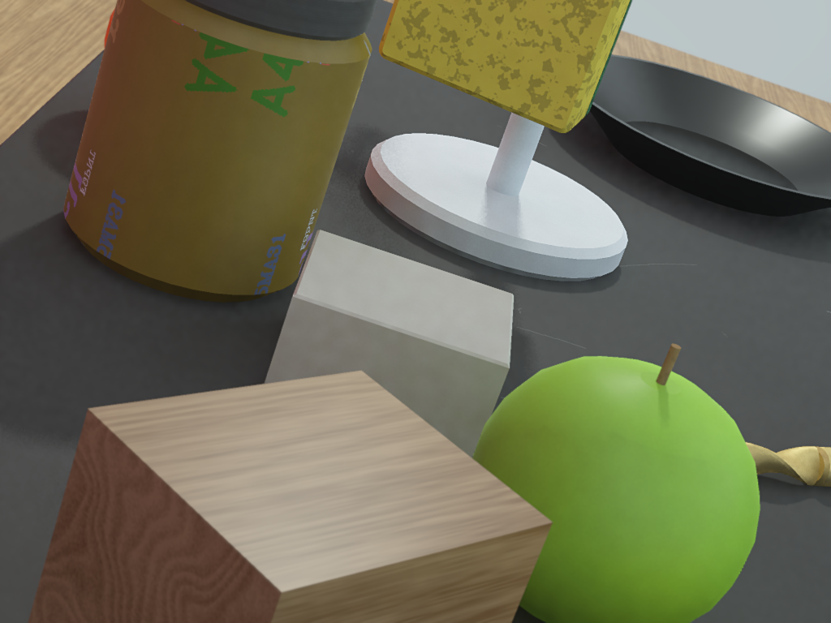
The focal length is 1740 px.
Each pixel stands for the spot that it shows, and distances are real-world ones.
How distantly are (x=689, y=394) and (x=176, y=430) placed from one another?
0.438 ft

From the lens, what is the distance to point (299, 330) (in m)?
0.486

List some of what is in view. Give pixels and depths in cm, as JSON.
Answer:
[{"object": "plate", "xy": [714, 138], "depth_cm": 89.6}]

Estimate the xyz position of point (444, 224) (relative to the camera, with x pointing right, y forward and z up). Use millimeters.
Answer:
(11, 637, 32)

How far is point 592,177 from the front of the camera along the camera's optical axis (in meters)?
0.782

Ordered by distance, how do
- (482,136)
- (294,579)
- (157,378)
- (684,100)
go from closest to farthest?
(294,579)
(157,378)
(482,136)
(684,100)

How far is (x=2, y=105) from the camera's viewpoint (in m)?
3.003

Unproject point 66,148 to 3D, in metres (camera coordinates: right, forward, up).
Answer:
(-0.123, 0.613, 0.057)

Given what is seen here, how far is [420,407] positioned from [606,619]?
10.6 cm

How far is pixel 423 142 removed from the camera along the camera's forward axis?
2.304ft

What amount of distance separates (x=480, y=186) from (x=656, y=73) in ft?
0.866

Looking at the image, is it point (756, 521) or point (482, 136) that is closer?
point (756, 521)

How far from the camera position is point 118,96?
51.6 cm

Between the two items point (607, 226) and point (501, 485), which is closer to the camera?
point (501, 485)

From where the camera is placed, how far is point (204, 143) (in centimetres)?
50.8

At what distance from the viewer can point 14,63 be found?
3.210 metres

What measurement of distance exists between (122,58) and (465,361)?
5.38 inches

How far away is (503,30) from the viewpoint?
58.5cm
